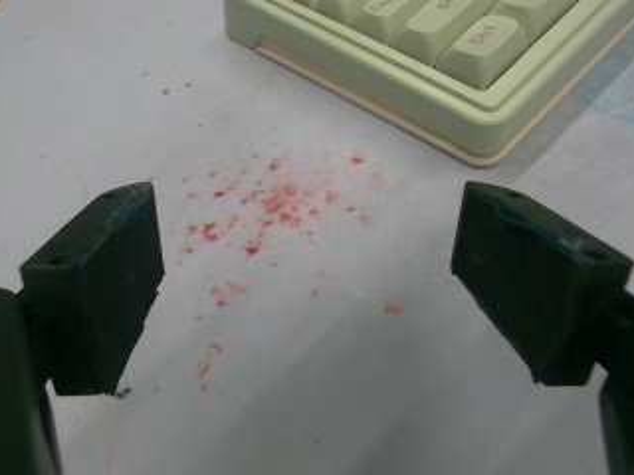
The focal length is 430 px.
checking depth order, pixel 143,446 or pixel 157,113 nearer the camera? Pixel 143,446.
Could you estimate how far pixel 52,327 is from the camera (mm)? 71 millimeters.
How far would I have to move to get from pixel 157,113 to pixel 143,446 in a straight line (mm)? 145 millimeters.
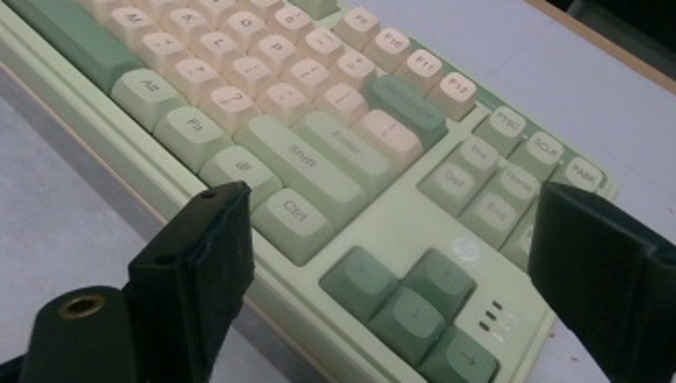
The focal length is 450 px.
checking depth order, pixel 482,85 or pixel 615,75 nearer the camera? Pixel 482,85.
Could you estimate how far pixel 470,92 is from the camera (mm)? 197 millimeters.
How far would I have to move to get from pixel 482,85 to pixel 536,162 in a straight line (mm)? 55 millimeters.
